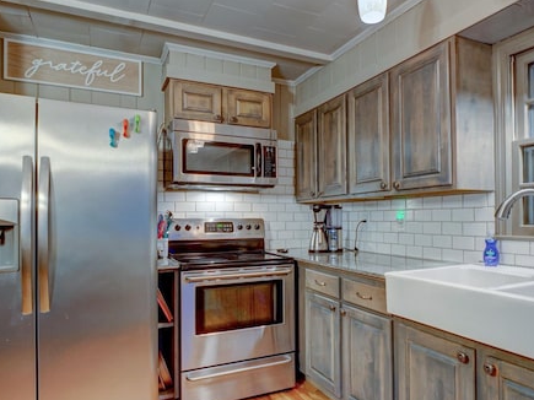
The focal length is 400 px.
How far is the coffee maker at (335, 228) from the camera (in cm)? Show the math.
Endpoints: (334, 205), (333, 251)
Actual span ≈ 39.6 cm
Span in pixels = √((334 - 333)² + (251 - 205)²) = 46 px
Depth = focal length × actual span / span in pixels = 400 × 39.6 / 46 = 344.3 cm
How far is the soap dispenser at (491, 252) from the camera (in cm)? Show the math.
Endpoints: (491, 235), (491, 266)
Actual span ≈ 16.1 cm
Span in pixels = 266 - 235 = 31 px
Depth = focal length × actual span / span in pixels = 400 × 16.1 / 31 = 207.7 cm
